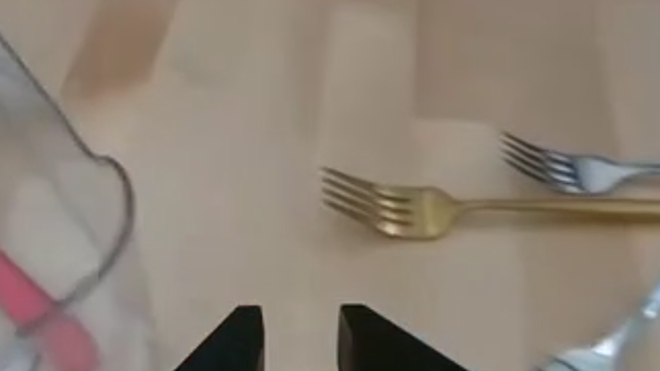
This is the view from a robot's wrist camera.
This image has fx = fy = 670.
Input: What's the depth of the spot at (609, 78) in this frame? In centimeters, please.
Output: ~35.8 cm
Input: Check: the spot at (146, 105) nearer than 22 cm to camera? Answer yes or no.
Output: no
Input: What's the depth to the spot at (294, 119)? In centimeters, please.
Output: ~33.9 cm
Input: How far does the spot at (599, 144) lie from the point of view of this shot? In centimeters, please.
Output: ~33.3 cm
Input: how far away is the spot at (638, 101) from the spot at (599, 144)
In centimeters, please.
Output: ~3.6 cm
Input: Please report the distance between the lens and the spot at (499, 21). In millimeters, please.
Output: ~382 mm
